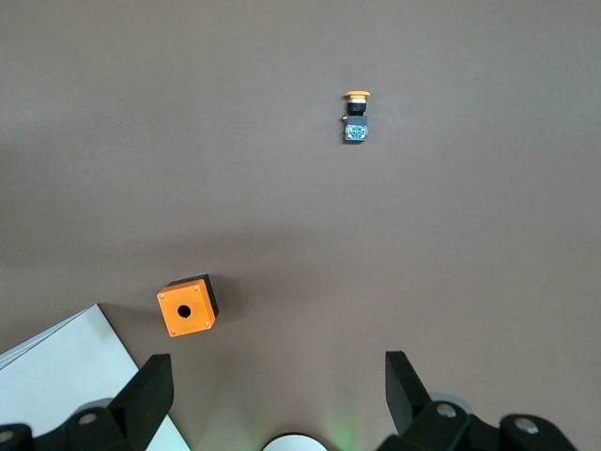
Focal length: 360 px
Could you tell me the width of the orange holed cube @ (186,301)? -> 3.4 in
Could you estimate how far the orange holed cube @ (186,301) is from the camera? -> 23.2 in
